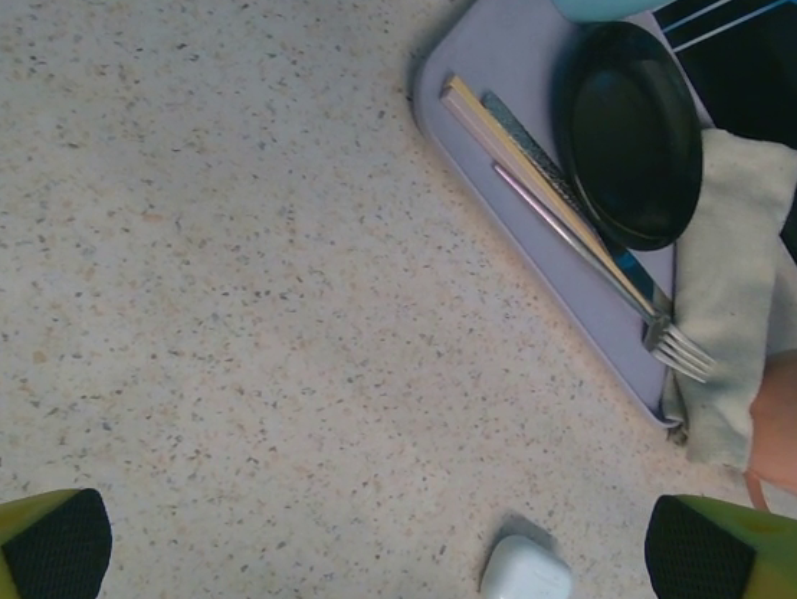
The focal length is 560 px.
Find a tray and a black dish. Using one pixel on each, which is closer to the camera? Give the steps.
Tray: at (507, 42), depth ≈ 33.1 cm
Black dish: at (625, 114), depth ≈ 37.3 cm
Comparison: 33.1 < 37.3
Closer: tray
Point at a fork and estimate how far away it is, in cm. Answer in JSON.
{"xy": [666, 343], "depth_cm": 39.5}
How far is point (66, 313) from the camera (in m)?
0.214
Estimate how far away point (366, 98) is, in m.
0.286
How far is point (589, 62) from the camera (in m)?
0.343
